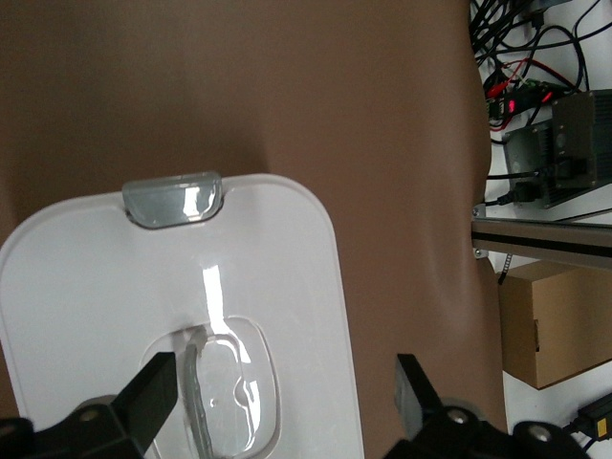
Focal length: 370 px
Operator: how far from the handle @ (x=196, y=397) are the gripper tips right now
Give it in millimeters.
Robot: 135
